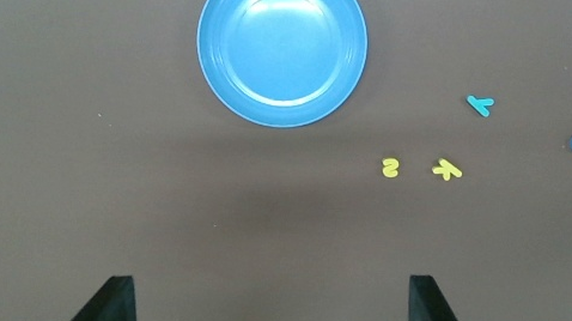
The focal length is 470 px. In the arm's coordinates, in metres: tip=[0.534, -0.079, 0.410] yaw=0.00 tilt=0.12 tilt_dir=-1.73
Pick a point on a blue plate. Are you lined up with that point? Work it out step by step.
Blue plate: at (281, 26)
Going straight down, the gripper lands at: (300, 94)
Offset right in the image: about -0.020 m
Offset up in the image: about 0.082 m
Image right, in the arm's axes = (cos(yaw), sin(yaw)) = (cos(0.00), sin(0.00)) = (1.000, 0.000)
Image up, in the arm's axes = (-sin(yaw), cos(yaw)) = (0.000, 1.000)
Move = offset right * image right + offset up * image up = -0.020 * (1.000, 0.000) + 0.082 * (0.000, 1.000) = (-0.020, 0.082) m
New position = tip + move = (0.534, -0.079) + (-0.020, 0.082) = (0.514, 0.003) m
Length of the move = sqrt((-0.020)^2 + 0.082^2) = 0.084 m
Lined up (within 0.02 m)? 0.084 >= 0.02, so no
